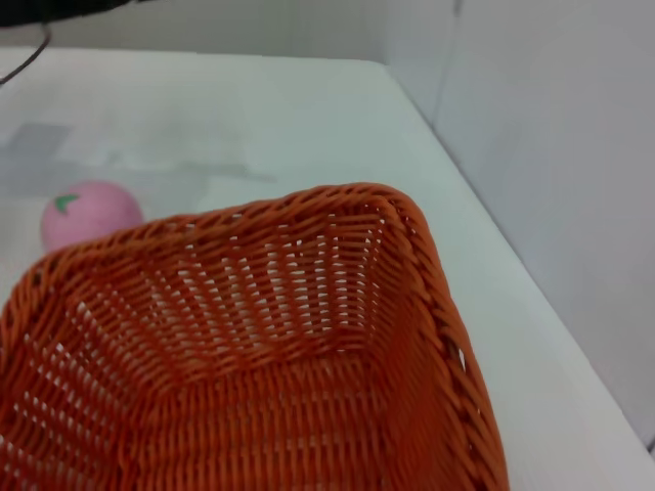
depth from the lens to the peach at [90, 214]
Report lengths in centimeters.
40.8 centimeters

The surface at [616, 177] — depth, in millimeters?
390 millimeters

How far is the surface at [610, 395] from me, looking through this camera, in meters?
0.403 meters

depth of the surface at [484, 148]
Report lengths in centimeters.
57.1 centimeters

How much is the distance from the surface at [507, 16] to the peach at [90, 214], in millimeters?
368 millimeters

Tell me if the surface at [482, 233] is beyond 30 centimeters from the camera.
yes

